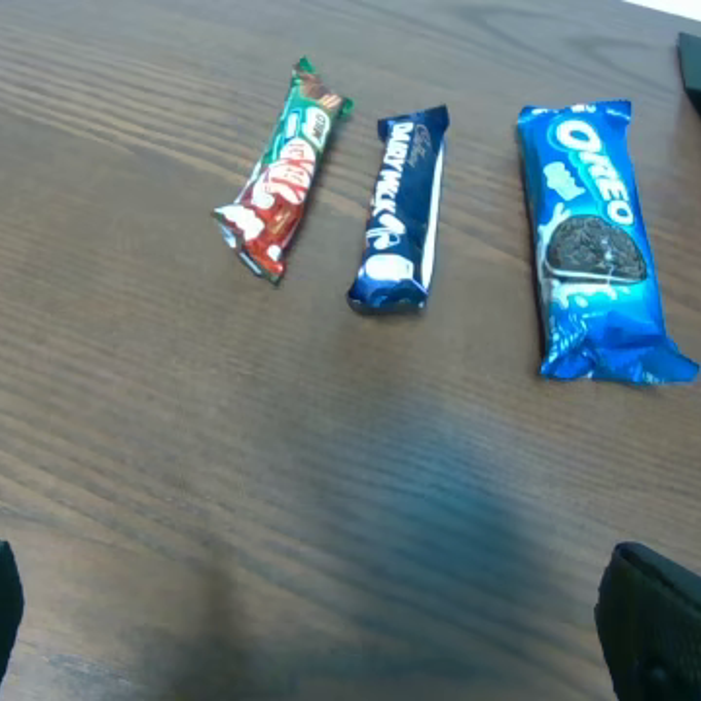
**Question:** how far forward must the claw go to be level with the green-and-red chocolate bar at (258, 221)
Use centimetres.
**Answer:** 19 cm

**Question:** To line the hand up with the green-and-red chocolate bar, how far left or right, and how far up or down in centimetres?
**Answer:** left 2 cm / up 0 cm

